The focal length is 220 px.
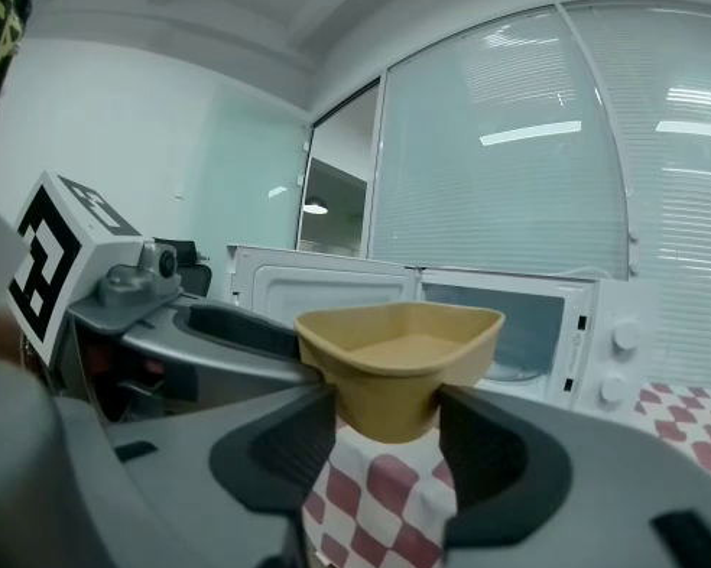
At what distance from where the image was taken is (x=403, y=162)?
3.126 ft

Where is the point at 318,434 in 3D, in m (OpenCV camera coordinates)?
(-0.019, 0.072, 0.093)

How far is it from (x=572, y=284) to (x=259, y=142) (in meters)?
2.087

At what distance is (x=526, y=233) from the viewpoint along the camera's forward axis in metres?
0.556

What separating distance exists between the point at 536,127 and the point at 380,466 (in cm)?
100.4

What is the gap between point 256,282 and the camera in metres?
0.262

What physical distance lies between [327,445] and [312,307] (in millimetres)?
237

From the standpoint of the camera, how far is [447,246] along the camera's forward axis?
2.584ft

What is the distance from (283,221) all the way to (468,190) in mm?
1490

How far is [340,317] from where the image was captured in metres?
0.177

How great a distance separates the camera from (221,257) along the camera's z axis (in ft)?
4.972

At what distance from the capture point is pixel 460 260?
74.6 centimetres

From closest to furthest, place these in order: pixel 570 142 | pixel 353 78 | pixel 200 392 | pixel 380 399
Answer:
pixel 200 392, pixel 380 399, pixel 570 142, pixel 353 78

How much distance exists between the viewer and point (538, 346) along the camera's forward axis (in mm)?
449

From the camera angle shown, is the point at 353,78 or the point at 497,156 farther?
the point at 353,78

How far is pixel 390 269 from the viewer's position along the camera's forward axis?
40.3 centimetres

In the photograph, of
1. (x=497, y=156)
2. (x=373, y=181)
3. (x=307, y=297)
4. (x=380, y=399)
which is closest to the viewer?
(x=380, y=399)

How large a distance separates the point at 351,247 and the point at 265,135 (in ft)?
4.059

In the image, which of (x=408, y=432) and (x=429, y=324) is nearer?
(x=408, y=432)

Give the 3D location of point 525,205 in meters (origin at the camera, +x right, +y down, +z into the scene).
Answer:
(0.551, -0.257, 0.554)

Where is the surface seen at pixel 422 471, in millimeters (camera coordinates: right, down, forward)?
(74, 231, 209)

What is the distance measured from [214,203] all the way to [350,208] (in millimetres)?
1017
